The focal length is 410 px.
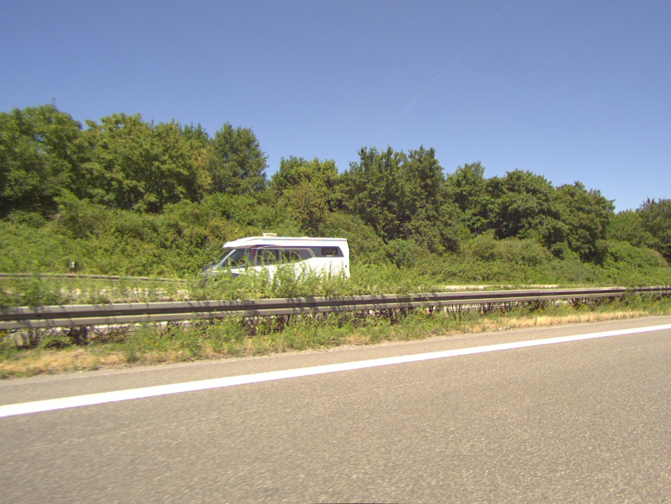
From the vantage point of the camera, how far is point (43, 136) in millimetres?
30964

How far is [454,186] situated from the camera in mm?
47658

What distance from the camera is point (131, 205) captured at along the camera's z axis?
32894 mm

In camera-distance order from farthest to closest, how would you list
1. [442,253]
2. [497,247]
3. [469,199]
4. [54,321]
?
[469,199] → [497,247] → [442,253] → [54,321]

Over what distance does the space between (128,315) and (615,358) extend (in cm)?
755

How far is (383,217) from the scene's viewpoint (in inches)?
1507

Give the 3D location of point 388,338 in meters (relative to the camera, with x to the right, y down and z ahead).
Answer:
(1.01, 1.55, 7.63)

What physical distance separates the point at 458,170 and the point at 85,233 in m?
40.5

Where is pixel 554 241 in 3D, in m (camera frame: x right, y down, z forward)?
(26.42, -1.23, 48.29)

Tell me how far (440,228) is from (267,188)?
17.6m

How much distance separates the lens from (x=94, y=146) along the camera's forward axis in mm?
32179

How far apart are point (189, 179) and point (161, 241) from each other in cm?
762

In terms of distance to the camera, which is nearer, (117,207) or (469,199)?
(117,207)

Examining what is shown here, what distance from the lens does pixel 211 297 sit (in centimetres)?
726

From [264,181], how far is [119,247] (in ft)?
49.7

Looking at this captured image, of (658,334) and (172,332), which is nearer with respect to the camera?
(172,332)

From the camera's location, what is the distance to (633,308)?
481 inches

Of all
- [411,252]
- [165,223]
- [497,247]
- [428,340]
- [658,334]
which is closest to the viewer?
[428,340]

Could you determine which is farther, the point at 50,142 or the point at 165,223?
the point at 50,142

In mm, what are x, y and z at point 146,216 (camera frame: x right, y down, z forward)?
(-12899, -2310, 29106)

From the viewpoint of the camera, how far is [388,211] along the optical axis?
38350 mm

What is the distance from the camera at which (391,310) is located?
9.68m

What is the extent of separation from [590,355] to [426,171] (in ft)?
130
